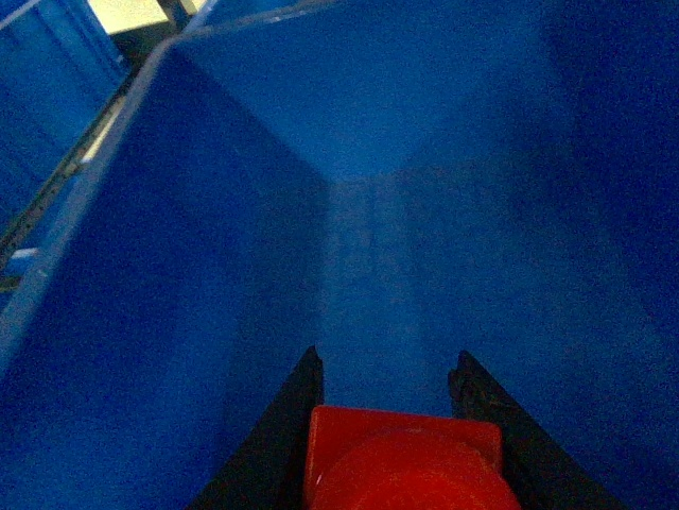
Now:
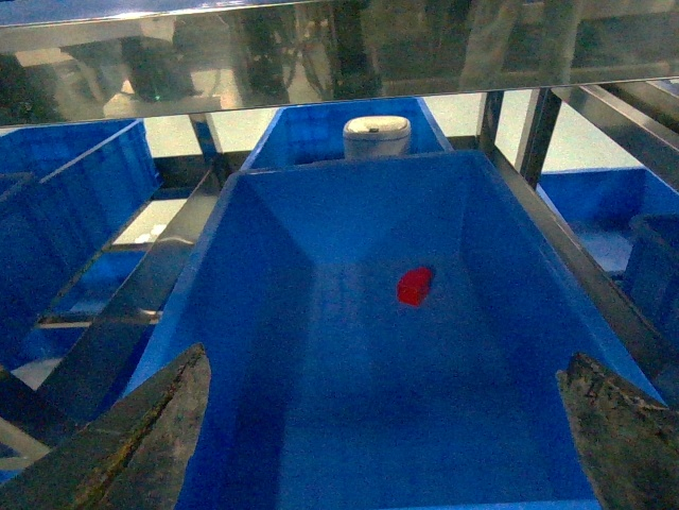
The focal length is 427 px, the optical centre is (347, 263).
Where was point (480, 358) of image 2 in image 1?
[629, 360]
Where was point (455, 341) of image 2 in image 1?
[576, 321]
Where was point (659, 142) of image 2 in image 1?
out of view
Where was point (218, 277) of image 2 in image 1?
[114, 265]
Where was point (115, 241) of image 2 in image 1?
[74, 162]
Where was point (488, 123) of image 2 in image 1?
out of view
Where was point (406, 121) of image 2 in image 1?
out of view
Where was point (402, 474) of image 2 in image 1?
out of view
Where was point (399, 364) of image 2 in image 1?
hidden
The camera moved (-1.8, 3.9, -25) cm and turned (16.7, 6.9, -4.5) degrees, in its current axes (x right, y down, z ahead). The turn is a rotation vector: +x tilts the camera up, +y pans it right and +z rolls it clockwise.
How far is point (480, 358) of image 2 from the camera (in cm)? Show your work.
Same point in image 1: (629, 360)
Lens distortion: small
With the camera's turn undone = (629, 360) rotated by (-16.7, -6.9, 4.5) degrees = (575, 514)
Disparity in y = 514 - 358 = 156 px
Pixels from centre = 514 - 263 = 251 px
Depth = (focal length * move down - pixels from centre * move ahead) / disparity = (427 * 3.9 - 251 * (-25)) / 156 = (1665.3 - (-6275)) / 156 = 7940.3 / 156 = 50.9 cm
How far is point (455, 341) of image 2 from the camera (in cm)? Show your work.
Same point in image 1: (576, 321)
Lens distortion: small
With the camera's turn undone = (576, 321) rotated by (-16.7, -6.9, 4.5) degrees = (520, 467)
Disparity in y = 467 - 341 = 126 px
Pixels from centre = 467 - 263 = 204 px
Depth = (focal length * move down - pixels from centre * move ahead) / disparity = (427 * 3.9 - 204 * (-25)) / 126 = (1665.3 - (-5100)) / 126 = 6765.3 / 126 = 53.7 cm
